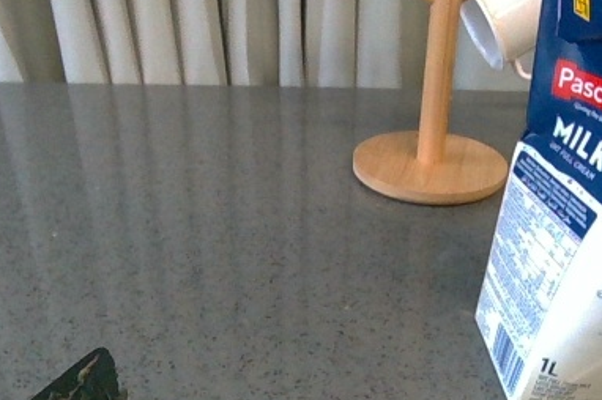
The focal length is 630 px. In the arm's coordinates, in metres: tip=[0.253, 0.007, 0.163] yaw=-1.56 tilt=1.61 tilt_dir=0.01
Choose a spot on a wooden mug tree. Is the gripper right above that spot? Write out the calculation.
Wooden mug tree: pixel (440, 27)
Where the gripper would land: below the image
Gap right in the image ≈ 0.087 m
Gap up in the image ≈ 0.397 m
Image right, in the arm's axes = (cos(yaw), sin(yaw)) = (cos(-1.56), sin(-1.56)) = (0.011, -1.000)
Image up, in the arm's axes = (-sin(yaw), cos(yaw)) = (1.000, 0.011)
Move = gap right × image right + gap up × image up = 0.087 × (0.011, -1.000) + 0.397 × (1.000, 0.011) = (0.398, -0.083) m
New position = tip + move = (0.253, 0.007) + (0.398, -0.083) = (0.651, -0.076) m
Distance to move = √(0.398² + (-0.083)²) = 0.407 m
Lined up (within 0.02 m)? 0.407 ≥ 0.02, so no
